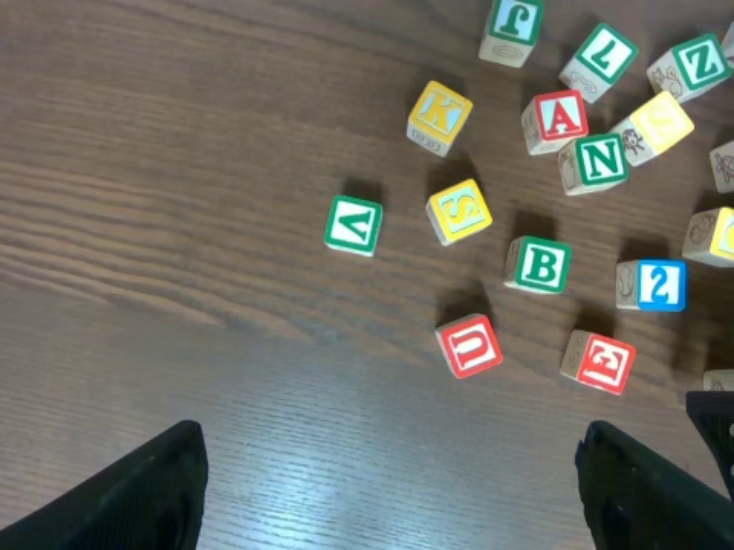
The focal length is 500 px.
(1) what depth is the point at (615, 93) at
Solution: It's about 32.4 centimetres away.
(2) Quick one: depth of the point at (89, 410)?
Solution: 32.9 centimetres from the camera.
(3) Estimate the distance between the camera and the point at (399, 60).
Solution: Estimated at 33.1 centimetres.
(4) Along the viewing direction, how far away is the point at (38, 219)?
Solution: Approximately 33.6 centimetres.
